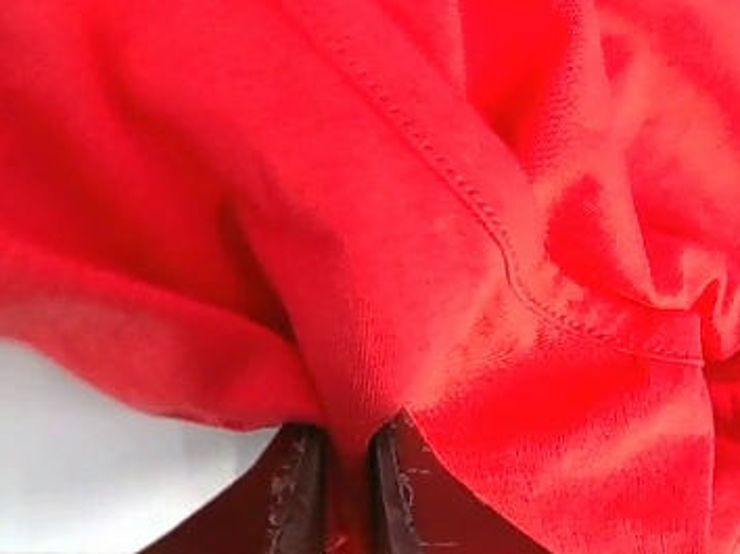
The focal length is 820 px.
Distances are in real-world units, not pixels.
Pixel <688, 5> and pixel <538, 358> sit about 2.8 in from each other.
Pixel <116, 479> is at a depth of 5.4 in.
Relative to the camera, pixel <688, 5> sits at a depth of 6.2 in.
